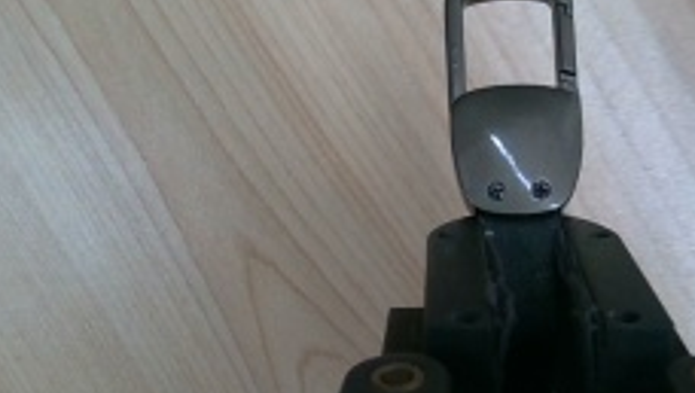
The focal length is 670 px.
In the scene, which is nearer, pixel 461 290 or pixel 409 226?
pixel 461 290

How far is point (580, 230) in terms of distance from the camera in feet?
0.301

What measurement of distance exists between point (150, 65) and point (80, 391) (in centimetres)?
8.3

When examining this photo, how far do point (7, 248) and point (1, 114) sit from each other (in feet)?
0.109

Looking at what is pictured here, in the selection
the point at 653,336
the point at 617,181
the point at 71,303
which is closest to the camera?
the point at 653,336

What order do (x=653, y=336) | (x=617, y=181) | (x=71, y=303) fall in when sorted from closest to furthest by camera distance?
(x=653, y=336), (x=617, y=181), (x=71, y=303)

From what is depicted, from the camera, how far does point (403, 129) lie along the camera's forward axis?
0.161 metres

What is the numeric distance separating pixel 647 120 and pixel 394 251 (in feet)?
0.224

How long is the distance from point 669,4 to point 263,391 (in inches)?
5.33

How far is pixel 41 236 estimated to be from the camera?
179 millimetres

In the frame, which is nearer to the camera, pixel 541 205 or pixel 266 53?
pixel 541 205

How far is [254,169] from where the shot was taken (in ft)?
0.551

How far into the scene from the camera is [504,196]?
3.38 inches

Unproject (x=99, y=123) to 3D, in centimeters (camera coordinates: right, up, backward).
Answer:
(-5.9, 1.8, -17.6)

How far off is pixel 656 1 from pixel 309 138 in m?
0.089

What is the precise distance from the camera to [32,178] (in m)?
0.179

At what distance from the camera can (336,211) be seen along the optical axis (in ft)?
0.537

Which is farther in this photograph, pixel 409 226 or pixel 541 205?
pixel 409 226

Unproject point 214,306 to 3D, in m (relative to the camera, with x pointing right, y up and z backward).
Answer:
(-0.032, -0.027, -0.170)

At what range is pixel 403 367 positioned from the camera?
7.3cm

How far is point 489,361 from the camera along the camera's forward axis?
0.245ft

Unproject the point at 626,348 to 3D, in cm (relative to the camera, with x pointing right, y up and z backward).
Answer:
(3.1, -1.7, -7.0)

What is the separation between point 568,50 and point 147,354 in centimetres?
13.0
